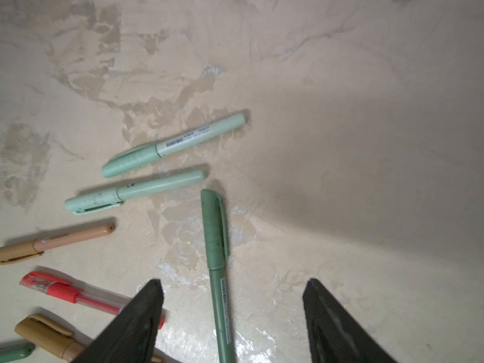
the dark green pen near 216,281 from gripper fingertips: 6.9 cm
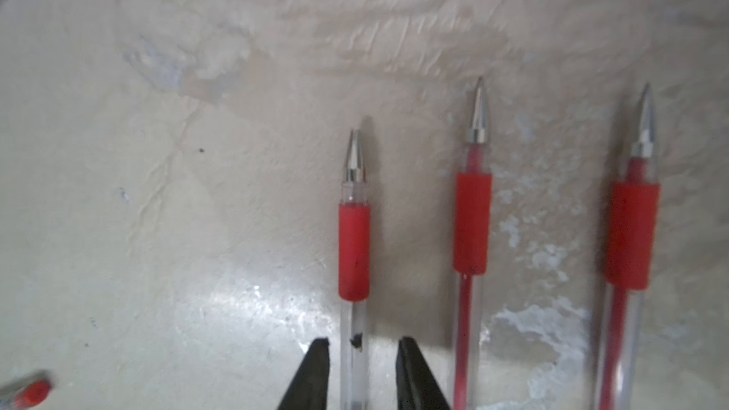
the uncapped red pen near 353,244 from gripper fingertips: 3.2 cm
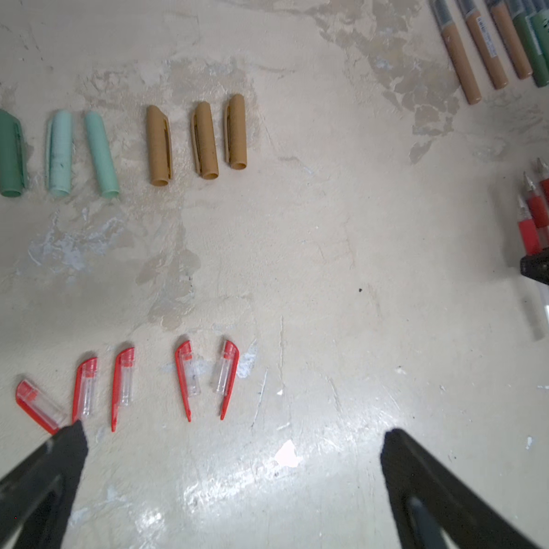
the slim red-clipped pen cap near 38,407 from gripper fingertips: 17.3 cm
